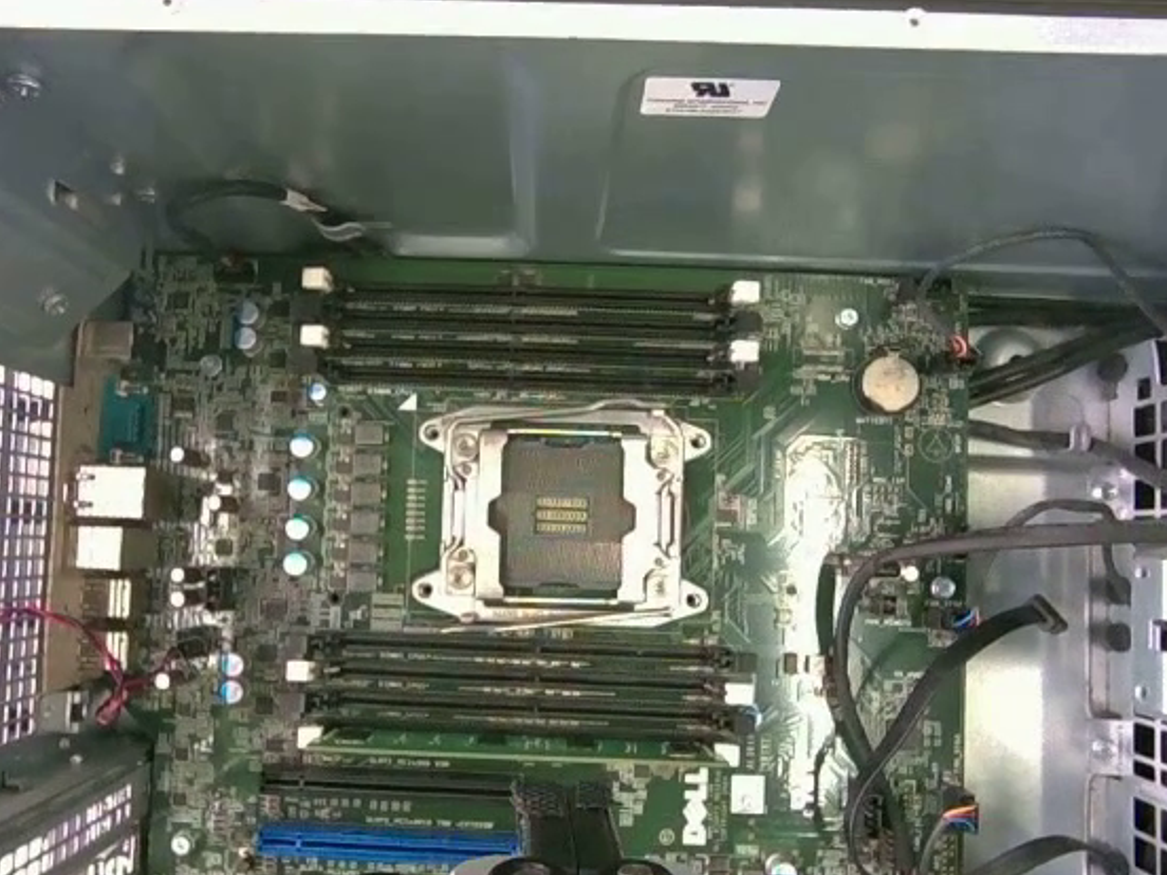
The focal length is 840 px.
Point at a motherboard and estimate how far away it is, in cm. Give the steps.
Pixel: (472, 529)
Endpoints: (85, 608), (814, 608)
Size in pixels = 814 - 85 = 729 px
Real size: about 25.1 cm
Distance = focal length * real size / size in pixels = 840 * 25.1 / 729 = 28.9 cm
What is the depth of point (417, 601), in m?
0.295
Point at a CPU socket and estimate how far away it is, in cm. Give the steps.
Pixel: (561, 497)
Endpoints: (442, 514), (681, 514)
Size in pixels = 681 - 442 = 239 px
Real size: about 8.4 cm
Distance = focal length * real size / size in pixels = 840 * 8.4 / 239 = 29.5 cm
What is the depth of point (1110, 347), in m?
0.307
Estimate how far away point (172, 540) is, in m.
0.299
